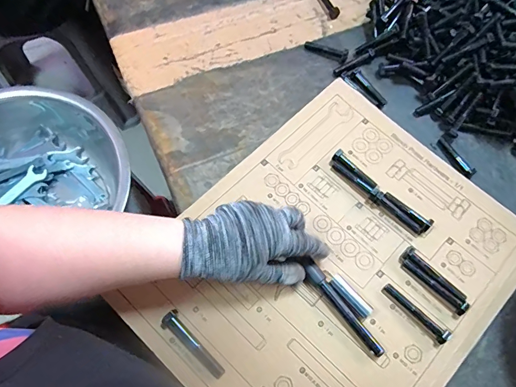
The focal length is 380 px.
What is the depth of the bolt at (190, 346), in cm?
35.7
